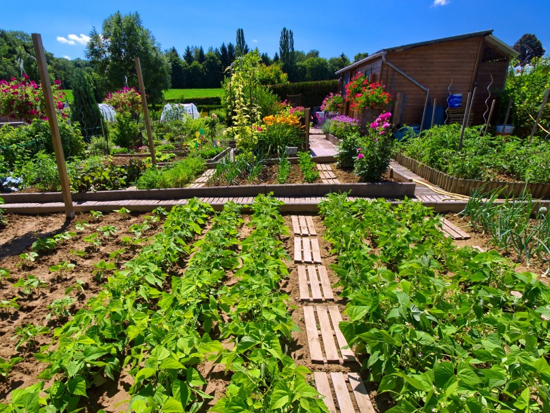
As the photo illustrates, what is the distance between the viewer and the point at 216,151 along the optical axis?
8.76m

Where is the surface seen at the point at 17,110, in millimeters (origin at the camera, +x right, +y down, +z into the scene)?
(-6858, -2545, 7907)

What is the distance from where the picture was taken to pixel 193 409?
1433 mm

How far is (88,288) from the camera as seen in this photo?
2834 mm

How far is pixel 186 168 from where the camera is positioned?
262 inches

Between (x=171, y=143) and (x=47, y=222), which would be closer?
(x=47, y=222)

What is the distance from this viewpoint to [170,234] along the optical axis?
137 inches

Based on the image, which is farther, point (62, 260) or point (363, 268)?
point (62, 260)

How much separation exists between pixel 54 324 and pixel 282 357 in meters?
1.96

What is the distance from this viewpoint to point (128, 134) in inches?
456

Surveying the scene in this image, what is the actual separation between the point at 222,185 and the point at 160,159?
2945mm

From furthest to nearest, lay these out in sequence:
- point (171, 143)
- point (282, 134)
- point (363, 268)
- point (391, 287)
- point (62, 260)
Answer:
1. point (171, 143)
2. point (282, 134)
3. point (62, 260)
4. point (363, 268)
5. point (391, 287)

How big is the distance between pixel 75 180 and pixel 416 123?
1299cm

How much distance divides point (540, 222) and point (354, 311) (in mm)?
2951

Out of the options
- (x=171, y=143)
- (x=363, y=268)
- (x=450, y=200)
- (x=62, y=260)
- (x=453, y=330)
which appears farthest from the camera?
(x=171, y=143)

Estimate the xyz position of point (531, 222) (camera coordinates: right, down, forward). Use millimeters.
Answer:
(3454, 220, 4528)

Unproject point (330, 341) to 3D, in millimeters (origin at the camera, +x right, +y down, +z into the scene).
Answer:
(402, 992, 2338)

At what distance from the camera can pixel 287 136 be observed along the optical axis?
7871 mm

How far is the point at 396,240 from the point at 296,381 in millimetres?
1809

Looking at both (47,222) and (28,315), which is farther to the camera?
(47,222)

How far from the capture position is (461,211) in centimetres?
475

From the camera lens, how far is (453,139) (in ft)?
23.7

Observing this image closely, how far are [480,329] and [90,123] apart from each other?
15361 mm
